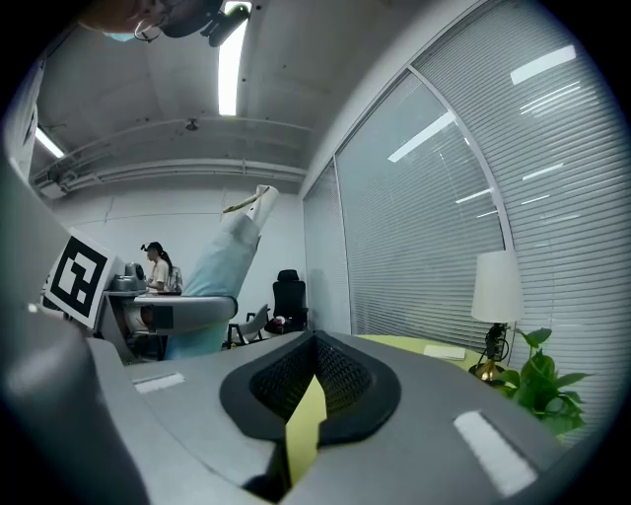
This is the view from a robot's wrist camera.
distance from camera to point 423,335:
0.6 m
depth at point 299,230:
2.6 m
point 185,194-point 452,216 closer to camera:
Point 452,216
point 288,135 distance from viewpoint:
2.1 m
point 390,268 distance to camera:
0.9 m
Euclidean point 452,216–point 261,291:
2.4 m
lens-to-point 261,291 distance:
2.2 m
